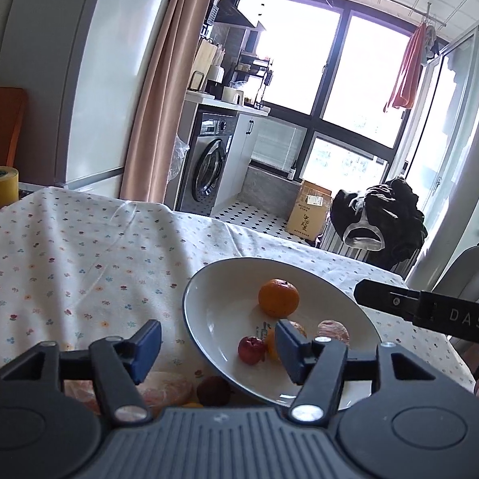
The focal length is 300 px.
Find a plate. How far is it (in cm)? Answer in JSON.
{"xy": [206, 328], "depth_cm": 26.4}
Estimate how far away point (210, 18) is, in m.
1.279
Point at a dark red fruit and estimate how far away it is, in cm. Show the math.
Position in the image: (213, 390)
Endpoints: (196, 391), (232, 391)
Apparent span = 232 - 196 = 36 px
True span ≈ 2.6 cm
Depth = focal length × true span / apparent span = 300 × 2.6 / 36 = 21.7 cm
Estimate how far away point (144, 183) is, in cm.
122.0
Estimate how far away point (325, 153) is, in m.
2.609
